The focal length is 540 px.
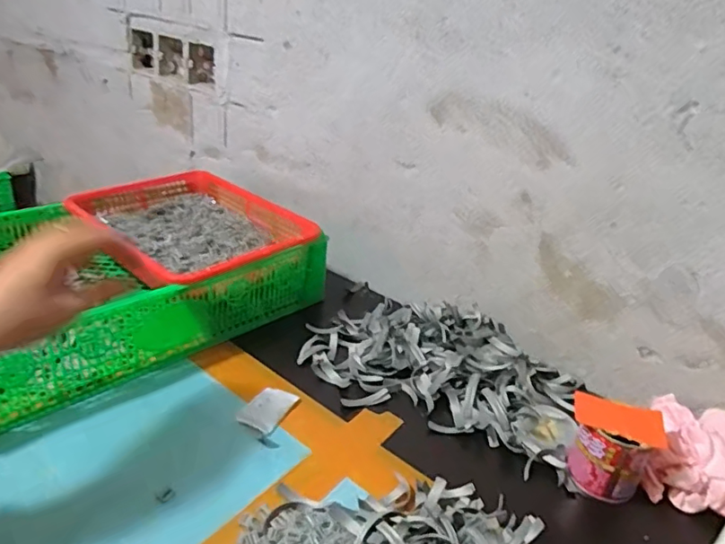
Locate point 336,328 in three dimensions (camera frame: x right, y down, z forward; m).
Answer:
(-0.034, 0.074, 0.714)

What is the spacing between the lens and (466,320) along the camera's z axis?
67.8cm

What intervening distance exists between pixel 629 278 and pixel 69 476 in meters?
0.589

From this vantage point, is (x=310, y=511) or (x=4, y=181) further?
(x=4, y=181)

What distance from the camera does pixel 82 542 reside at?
0.415m

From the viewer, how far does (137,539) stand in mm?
420

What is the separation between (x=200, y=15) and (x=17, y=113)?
0.706 m

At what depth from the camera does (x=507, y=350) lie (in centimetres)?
65.4

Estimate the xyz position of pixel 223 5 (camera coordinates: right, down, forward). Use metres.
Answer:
(-0.218, -0.418, 0.854)

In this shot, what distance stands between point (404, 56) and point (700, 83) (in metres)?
0.332

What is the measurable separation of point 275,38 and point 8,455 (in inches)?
25.14

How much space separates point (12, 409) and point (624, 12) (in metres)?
0.702

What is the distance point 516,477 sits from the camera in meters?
0.526

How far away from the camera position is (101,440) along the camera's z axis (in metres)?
0.503

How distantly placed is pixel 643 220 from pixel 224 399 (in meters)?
0.479

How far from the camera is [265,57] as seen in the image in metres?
0.841

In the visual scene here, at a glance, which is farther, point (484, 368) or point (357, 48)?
point (357, 48)

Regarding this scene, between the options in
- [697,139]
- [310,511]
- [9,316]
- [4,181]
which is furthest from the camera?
[4,181]

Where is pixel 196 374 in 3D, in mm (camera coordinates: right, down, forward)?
(-183, 113, 600)

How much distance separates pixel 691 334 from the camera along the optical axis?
581mm

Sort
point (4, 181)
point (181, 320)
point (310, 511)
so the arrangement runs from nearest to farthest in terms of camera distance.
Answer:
point (310, 511), point (181, 320), point (4, 181)

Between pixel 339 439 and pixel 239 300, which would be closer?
pixel 339 439

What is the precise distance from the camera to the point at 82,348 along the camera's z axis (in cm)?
54.4
